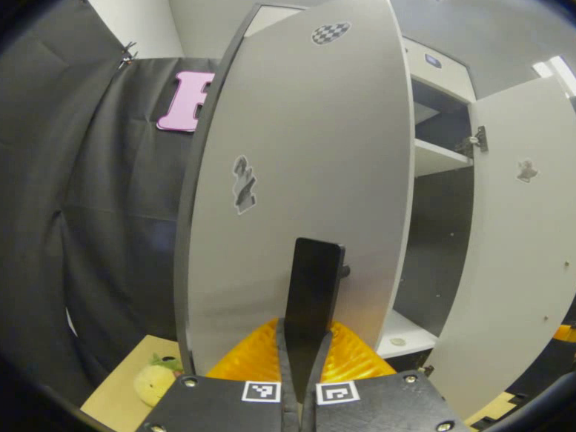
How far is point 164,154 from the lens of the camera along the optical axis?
0.755 m

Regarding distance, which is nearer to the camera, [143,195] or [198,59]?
[143,195]

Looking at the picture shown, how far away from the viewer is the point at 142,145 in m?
0.730

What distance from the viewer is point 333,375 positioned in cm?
7.7

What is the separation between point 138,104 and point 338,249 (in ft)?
3.471

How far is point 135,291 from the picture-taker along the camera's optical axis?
684mm

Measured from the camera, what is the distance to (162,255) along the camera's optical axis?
0.716 meters

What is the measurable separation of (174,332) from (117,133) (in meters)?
0.886

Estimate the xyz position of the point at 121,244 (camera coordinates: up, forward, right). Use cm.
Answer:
(-11.9, 68.0, -58.7)

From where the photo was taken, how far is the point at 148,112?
2.463ft

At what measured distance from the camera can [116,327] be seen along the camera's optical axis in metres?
0.657

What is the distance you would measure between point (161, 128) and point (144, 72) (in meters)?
0.427

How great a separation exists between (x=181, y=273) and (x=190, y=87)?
986 millimetres

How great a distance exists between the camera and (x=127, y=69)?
740 mm

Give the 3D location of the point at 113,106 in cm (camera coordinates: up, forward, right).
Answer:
(51.4, 69.8, -75.6)

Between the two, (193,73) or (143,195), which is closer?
(143,195)

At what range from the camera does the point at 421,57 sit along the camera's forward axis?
10.12 inches

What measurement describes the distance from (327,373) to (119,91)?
4.010 feet

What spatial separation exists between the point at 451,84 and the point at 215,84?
0.365 meters

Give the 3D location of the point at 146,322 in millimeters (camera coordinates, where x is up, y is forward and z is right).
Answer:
(-459, 688, -532)
